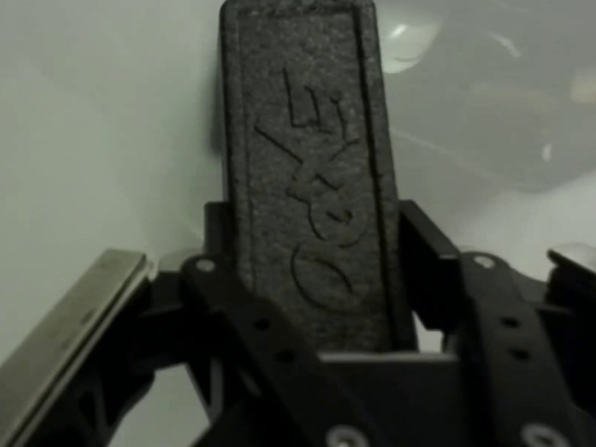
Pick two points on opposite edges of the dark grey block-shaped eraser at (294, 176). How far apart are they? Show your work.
Physical size ≈ 4.6 cm
Endpoints: (226, 185), (392, 164)
Size in the image = √((392 - 226)² + (185 - 164)²) = 167 px
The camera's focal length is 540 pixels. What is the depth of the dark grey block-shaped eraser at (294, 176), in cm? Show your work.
Depth = focal length · physical size / size in the image = 540 · 4.6 / 167 = 14.9 cm
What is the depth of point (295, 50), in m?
0.161
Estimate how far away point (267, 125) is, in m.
0.156
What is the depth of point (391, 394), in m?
0.089
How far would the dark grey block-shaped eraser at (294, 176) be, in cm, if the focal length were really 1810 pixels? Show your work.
Depth = focal length · physical size / size in the image = 1810 · 4.6 / 167 = 49.9 cm
